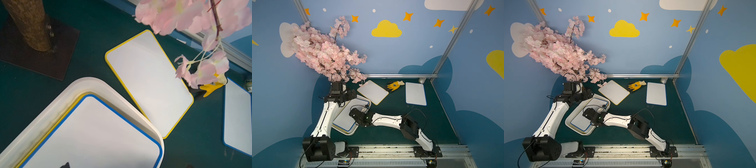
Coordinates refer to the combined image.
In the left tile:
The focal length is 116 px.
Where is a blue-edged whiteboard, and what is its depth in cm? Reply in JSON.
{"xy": [238, 117], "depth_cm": 51.5}
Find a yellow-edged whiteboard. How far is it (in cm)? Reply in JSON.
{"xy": [149, 82], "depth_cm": 36.9}
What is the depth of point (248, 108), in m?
0.559
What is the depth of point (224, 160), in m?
0.437
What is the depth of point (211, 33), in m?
0.130
